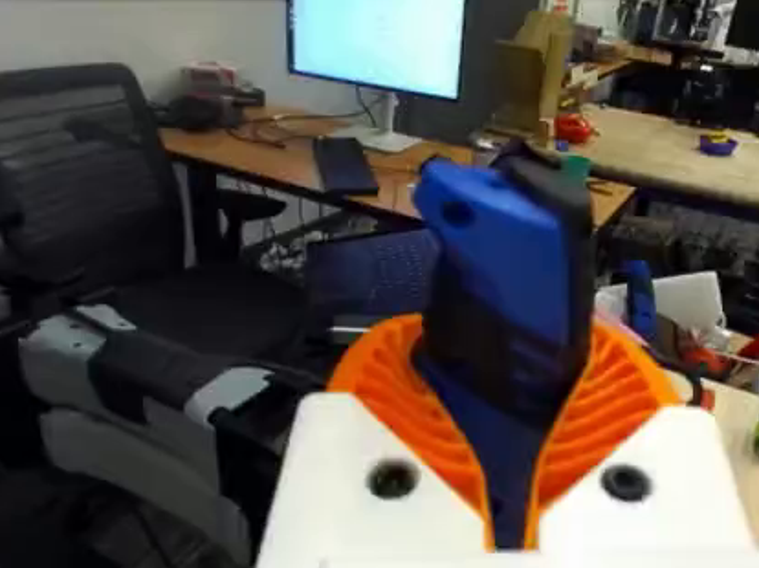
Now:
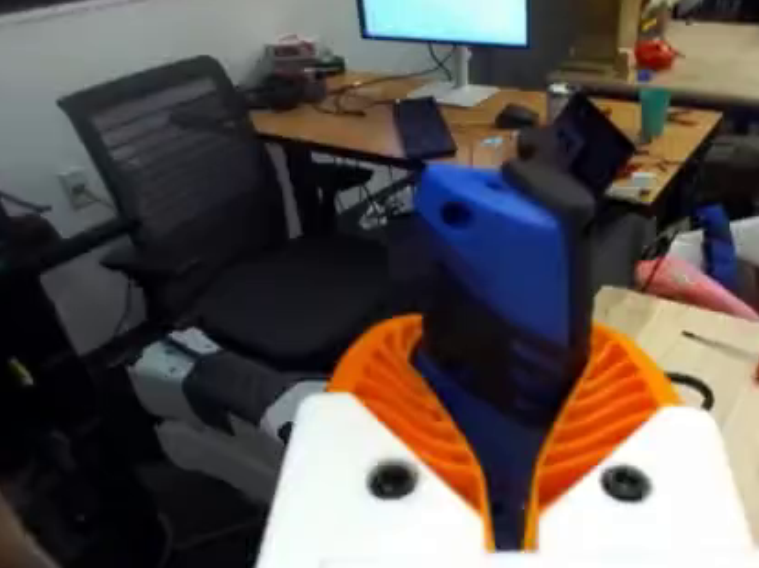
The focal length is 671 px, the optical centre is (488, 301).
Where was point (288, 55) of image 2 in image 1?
[206, 80]
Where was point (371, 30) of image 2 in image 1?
[299, 65]
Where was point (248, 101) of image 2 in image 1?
[158, 118]
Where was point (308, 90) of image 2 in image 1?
[225, 116]
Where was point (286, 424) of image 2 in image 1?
[214, 413]
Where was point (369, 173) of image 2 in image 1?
[281, 205]
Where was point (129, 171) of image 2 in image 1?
[11, 169]
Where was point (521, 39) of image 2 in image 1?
[452, 93]
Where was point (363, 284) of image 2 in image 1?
[264, 319]
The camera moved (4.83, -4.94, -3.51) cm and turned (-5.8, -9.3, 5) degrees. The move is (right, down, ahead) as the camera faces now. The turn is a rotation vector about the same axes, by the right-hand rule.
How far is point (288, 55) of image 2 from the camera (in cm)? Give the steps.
In image 1: (206, 80)
Lens distortion: small
Without the rotation = (206, 80) rotated by (5.8, 9.3, -5) degrees = (299, 37)
Shift in y = 37 - 55 = -18 px
Pixels from centre = 37 - 301 = -264 px
Depth = (focal length * move down - pixels from centre * move ahead) / shift = (671 * (-4.94) - (-264) * (-3.51)) / (-18) = (-3314.74 - 926.64) / (-18) = -4241.38 / (-18) = 235.6 cm
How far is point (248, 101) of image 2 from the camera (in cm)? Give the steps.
In image 1: (158, 118)
Lens distortion: small
Without the rotation = (158, 118) rotated by (5.8, 9.3, -5) degrees = (260, 82)
Shift in y = 82 - 101 = -19 px
Pixels from centre = 82 - 301 = -219 px
Depth = (focal length * move down - pixels from centre * move ahead) / shift = (671 * (-4.94) - (-219) * (-3.51)) / (-19) = (-3314.74 - 768.69) / (-19) = -4083.43 / (-19) = 214.9 cm
